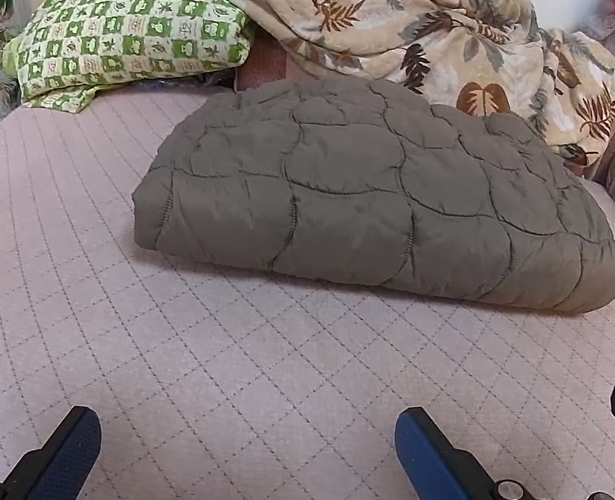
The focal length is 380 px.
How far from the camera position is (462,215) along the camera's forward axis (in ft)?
0.990

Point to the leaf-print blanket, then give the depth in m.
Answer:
(405,22), 0.609 m

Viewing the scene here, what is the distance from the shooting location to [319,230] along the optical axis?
11.30 inches

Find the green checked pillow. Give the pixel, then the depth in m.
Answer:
(128, 34), 0.528 m

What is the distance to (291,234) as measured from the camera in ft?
0.950

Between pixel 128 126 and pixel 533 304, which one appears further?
pixel 128 126

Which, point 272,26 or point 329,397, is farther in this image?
point 272,26

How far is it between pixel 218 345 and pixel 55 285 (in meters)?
0.168

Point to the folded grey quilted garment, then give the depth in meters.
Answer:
[375, 194], 0.296 meters

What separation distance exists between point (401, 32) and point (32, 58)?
0.708 m

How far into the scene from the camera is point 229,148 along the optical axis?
0.310 meters

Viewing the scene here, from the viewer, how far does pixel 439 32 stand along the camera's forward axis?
2.009ft

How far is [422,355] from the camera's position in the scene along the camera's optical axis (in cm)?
29.3

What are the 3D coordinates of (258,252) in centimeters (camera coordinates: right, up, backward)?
(-3.8, -0.2, -29.6)

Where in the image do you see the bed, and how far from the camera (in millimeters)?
(5, 262), 302 millimeters

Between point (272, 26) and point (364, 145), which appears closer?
point (364, 145)

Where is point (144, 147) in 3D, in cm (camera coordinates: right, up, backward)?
(-22.9, 15.6, -50.3)

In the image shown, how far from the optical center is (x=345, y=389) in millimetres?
259

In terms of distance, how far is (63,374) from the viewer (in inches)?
8.89

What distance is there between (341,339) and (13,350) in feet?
0.888

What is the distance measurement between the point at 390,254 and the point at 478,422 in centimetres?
14.9
